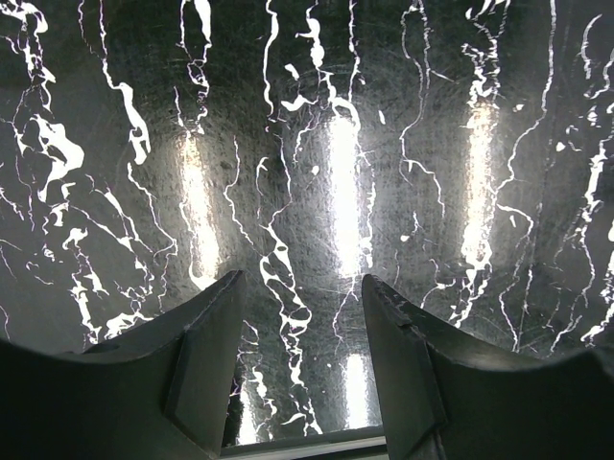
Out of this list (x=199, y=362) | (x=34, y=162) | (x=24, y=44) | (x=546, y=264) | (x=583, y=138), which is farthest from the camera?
(x=546, y=264)

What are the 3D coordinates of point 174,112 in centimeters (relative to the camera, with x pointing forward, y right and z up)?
(24.9, -9.0, 8.1)

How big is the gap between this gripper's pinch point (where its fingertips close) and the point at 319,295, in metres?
0.162

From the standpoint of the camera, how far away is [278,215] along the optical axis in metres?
0.281

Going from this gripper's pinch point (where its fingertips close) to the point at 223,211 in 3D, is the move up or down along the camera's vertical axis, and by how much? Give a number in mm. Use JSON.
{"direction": "up", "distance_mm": 36}

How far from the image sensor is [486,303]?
32.7 cm

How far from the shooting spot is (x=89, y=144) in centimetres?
25.0

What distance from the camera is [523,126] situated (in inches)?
10.83

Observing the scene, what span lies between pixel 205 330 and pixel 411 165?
0.729 ft

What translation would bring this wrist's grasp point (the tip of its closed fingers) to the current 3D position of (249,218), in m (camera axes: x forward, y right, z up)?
(0.130, -0.042, 0.031)

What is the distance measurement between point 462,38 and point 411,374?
24.7 cm

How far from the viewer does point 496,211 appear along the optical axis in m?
0.297

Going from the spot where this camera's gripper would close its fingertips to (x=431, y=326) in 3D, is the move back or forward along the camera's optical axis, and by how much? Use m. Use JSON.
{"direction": "back", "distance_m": 0.057}

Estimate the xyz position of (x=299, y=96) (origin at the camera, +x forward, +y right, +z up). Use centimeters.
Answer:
(25.3, -0.6, 9.3)

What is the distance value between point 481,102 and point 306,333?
22.5 cm

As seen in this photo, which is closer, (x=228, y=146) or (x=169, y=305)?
(x=228, y=146)

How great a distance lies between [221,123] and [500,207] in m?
0.223

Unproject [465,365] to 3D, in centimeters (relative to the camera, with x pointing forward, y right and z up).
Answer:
(5.9, 2.5, -2.1)

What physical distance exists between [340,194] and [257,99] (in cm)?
8.9

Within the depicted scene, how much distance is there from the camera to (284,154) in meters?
0.266

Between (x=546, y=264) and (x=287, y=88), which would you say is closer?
(x=287, y=88)

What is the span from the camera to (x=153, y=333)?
0.083m

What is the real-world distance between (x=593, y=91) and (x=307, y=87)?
0.690 ft

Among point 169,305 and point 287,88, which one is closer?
point 287,88

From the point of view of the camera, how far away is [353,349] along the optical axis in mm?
330

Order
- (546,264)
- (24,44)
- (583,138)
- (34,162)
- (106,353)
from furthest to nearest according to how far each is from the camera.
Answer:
1. (546,264)
2. (583,138)
3. (34,162)
4. (24,44)
5. (106,353)

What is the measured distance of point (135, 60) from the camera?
9.29 inches
